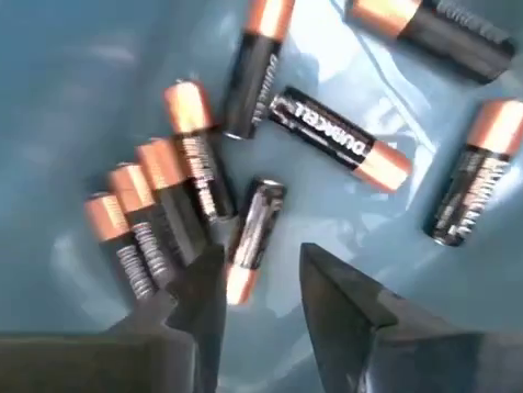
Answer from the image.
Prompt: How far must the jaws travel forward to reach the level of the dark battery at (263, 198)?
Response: 22 mm

